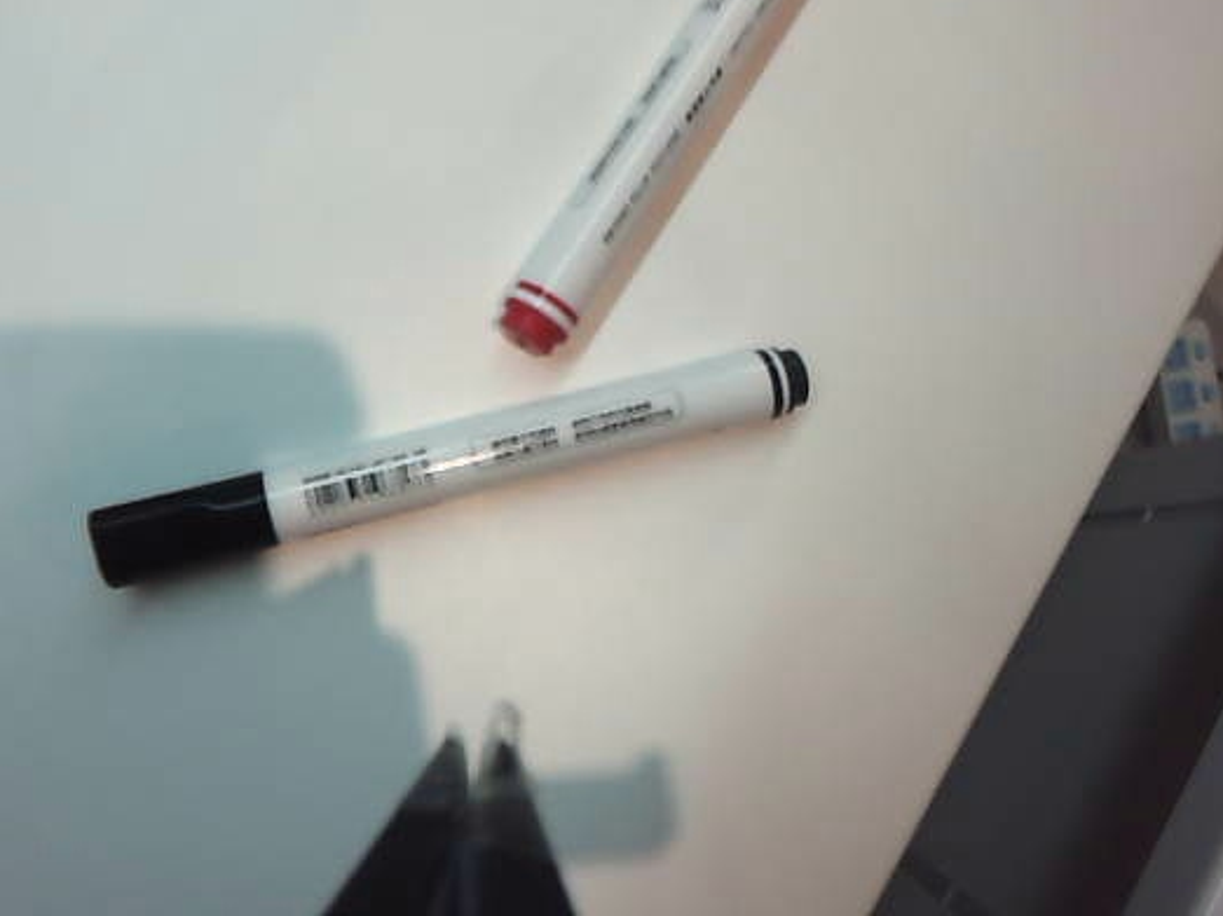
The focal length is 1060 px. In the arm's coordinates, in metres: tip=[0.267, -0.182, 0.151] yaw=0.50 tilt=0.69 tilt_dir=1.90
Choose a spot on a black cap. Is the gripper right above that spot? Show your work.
Black cap: at (160, 535)
Where the gripper would land: (445, 644)
Offset right in the image ~ -0.053 m
Offset up in the image ~ 0.021 m
Image right, in the arm's axes = (cos(yaw), sin(yaw)) = (cos(0.50), sin(0.50)) = (0.878, 0.479)
Image up, in the arm's axes = (-sin(yaw), cos(yaw)) = (-0.479, 0.878)
Move = offset right * image right + offset up * image up = -0.053 * (0.878, 0.479) + 0.021 * (-0.479, 0.878) = (-0.057, -0.007) m
Target = tip + move = (0.267, -0.182) + (-0.057, -0.007) = (0.210, -0.189) m
Length of the move = sqrt((-0.057)**2 + (-0.007)**2) = 0.057 m
Lined up (within 0.02 m)? 0.057 >= 0.02, so no
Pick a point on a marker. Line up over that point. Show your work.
Marker: at (565, 270)
Where the gripper would land: (445, 644)
Offset right in the image ~ 0.021 m
Offset up in the image ~ 0.075 m
Image right, in the arm's axes = (cos(yaw), sin(yaw)) = (cos(0.50), sin(0.50)) = (0.878, 0.479)
Image up, in the arm's axes = (-sin(yaw), cos(yaw)) = (-0.479, 0.878)
Move = offset right * image right + offset up * image up = 0.021 * (0.878, 0.479) + 0.075 * (-0.479, 0.878) = (-0.017, 0.076) m
Target = tip + move = (0.267, -0.182) + (-0.017, 0.076) = (0.250, -0.106) m
Length of the move = sqrt((-0.017)**2 + 0.076**2) = 0.078 m
Lined up already (within 0.02 m)? 0.078 >= 0.02, so no
